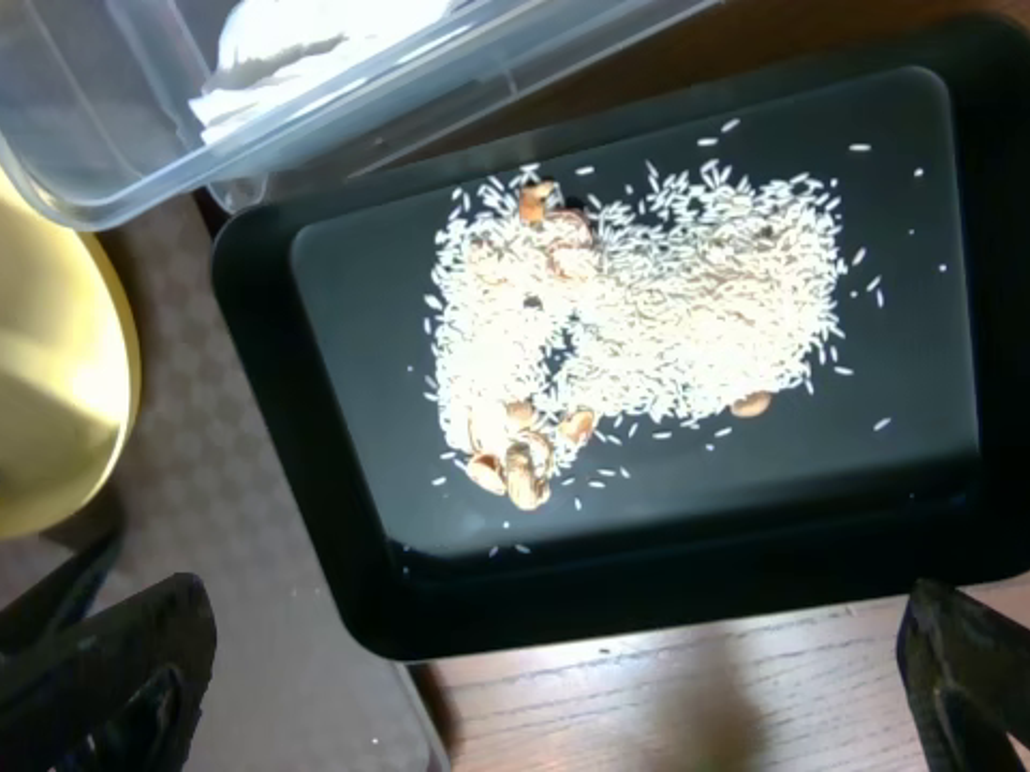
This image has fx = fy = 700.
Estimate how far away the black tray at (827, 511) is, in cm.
25.8
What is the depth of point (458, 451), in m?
0.295
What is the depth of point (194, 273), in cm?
28.5
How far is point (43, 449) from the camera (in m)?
0.317
